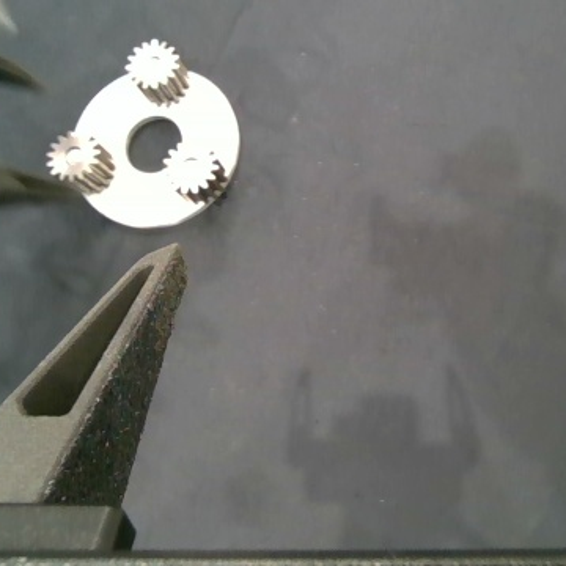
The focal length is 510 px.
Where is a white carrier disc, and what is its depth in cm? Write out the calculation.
Pixel: (159, 150)
Opposite edges: (111, 154), (239, 145)
Size in the image = √((239 - 111)² + (154 - 145)²) = 128 px
Real size ≈ 10.5 cm
Distance = focal length × real size / size in the image = 510 × 10.5 / 128 = 41.8 cm
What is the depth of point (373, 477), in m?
0.35
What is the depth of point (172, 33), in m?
0.44
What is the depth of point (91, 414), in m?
0.08
